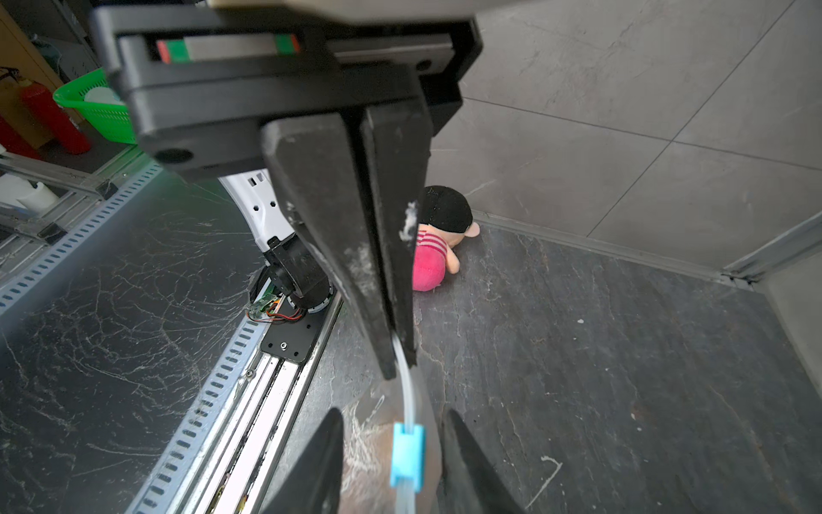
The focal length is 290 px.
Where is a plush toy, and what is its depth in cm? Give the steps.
Position in the image: (446, 220)
Endpoints: (442, 279), (453, 189)
Span in pixels = √((453 − 442)² + (279 − 189)²) = 91 px
Real span ≈ 14.2 cm
Depth = focal length × real span ÷ span in pixels = 290 × 14.2 ÷ 91 = 45.3 cm
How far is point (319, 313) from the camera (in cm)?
43.9
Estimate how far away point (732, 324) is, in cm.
46.6
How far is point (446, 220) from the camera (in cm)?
46.7
